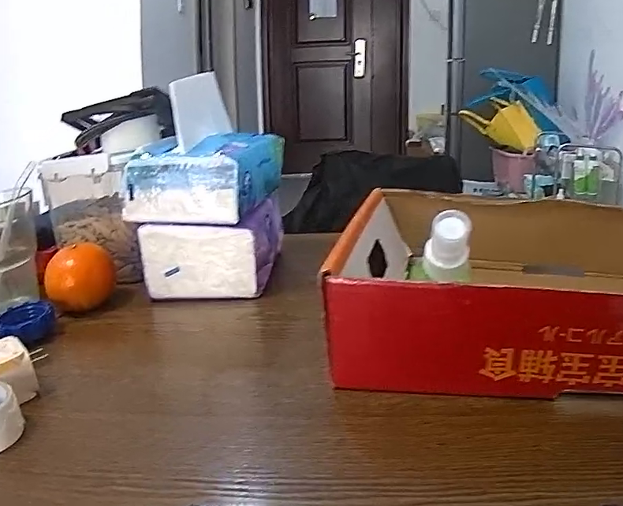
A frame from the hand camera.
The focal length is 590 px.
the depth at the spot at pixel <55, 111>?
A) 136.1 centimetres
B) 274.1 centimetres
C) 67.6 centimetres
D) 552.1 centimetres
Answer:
B) 274.1 centimetres
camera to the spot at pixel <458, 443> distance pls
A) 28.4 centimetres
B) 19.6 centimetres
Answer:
A) 28.4 centimetres
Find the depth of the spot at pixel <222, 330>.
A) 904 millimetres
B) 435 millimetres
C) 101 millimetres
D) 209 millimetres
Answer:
B) 435 millimetres
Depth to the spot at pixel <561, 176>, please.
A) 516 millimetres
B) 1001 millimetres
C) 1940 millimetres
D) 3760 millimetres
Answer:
C) 1940 millimetres
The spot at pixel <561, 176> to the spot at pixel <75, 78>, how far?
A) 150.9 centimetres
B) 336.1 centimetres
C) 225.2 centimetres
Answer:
C) 225.2 centimetres
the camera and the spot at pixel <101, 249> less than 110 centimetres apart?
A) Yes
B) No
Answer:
A) Yes
